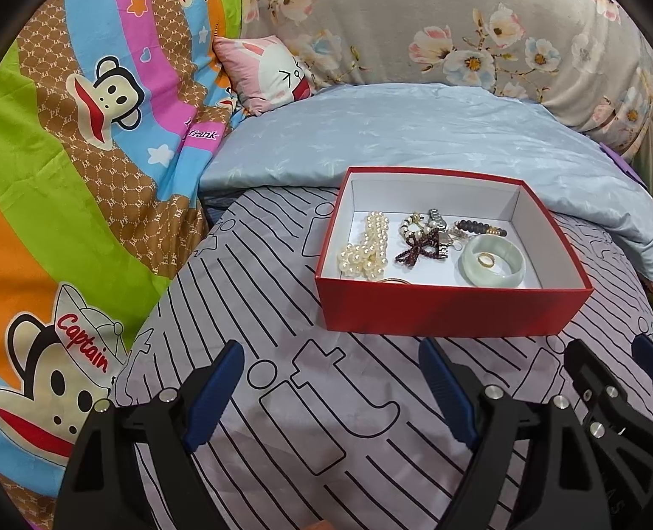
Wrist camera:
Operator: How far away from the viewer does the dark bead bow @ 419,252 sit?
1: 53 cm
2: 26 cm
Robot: 2
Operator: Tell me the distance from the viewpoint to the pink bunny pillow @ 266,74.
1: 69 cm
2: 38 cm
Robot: 1
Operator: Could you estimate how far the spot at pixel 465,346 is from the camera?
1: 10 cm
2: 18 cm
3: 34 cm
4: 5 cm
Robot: 2
